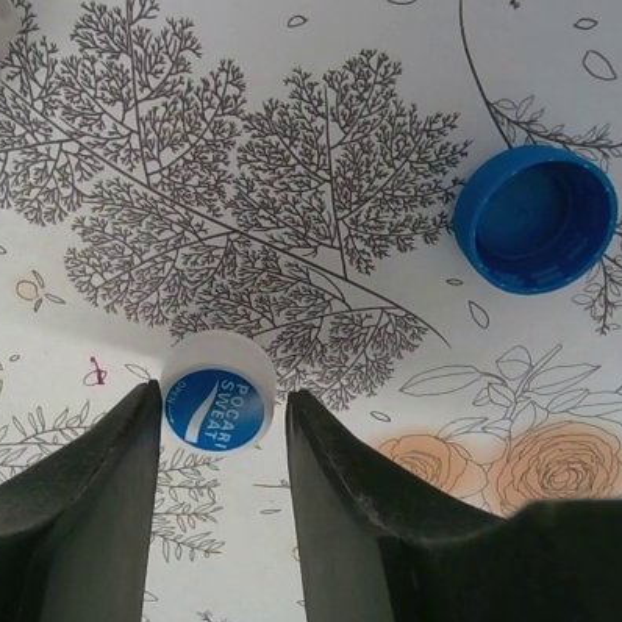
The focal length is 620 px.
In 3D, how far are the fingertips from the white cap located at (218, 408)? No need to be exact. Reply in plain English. Right now, the white cap located at (218, 408) is 0.01 m from the gripper tips.
